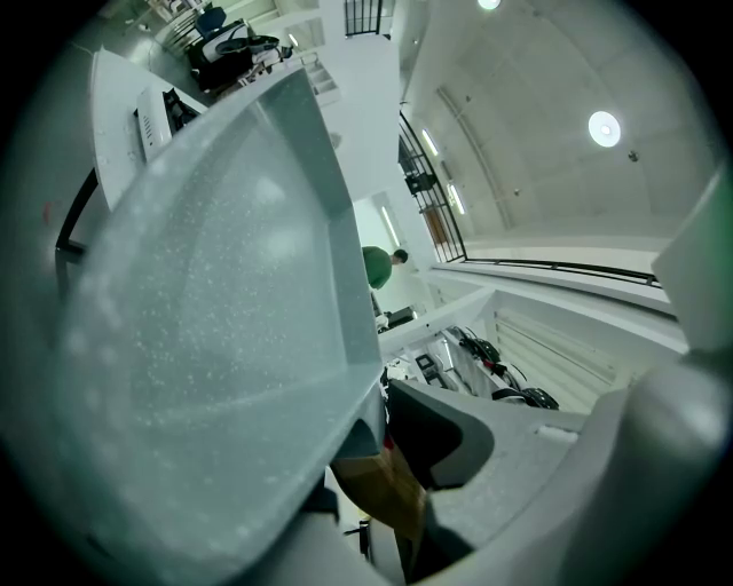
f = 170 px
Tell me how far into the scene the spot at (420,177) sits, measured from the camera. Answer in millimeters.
4062 millimeters
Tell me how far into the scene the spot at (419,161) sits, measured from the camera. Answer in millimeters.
3883 millimeters
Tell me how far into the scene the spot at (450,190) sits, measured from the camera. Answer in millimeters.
5985 millimeters
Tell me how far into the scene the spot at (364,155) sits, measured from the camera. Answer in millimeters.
2258 millimeters
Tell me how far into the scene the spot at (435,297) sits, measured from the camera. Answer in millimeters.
4424 millimeters
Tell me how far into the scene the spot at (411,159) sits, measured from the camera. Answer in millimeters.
3794 millimeters
